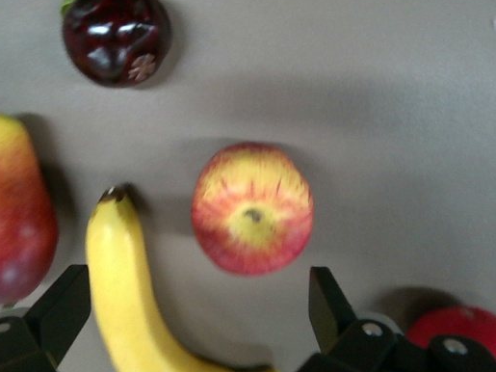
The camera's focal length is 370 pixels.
Input: On a slide of this picture viewed from its printed side, which way from the apple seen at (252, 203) is the banana, right or left?
Output: left
Input: Which appears later when sweeping across the photo from right to left, the apple or the dark plum?
Output: the dark plum
Input: Moving sideways, through which edge could the banana leave the frame only after the longer trip: right or left?
Output: right
Input: To extend this photo's scene beyond the gripper, continuing away from the dark plum, should I add canvas on the right or left edge?
Output: right
